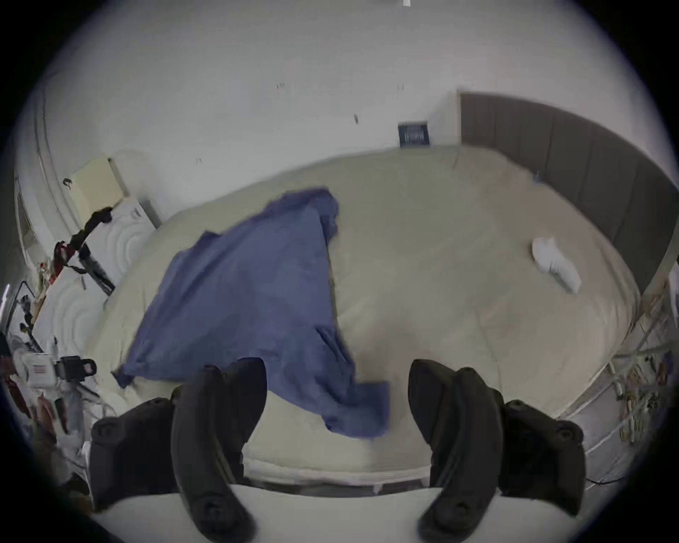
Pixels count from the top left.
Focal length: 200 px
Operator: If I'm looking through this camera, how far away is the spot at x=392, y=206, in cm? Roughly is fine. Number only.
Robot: 48
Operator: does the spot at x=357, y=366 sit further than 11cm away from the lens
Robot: Yes
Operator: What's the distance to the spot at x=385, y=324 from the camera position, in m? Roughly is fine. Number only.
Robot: 0.28
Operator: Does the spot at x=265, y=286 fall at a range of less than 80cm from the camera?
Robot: Yes
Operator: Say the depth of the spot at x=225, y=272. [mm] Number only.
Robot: 422
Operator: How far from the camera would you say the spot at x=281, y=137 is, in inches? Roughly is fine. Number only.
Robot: 36
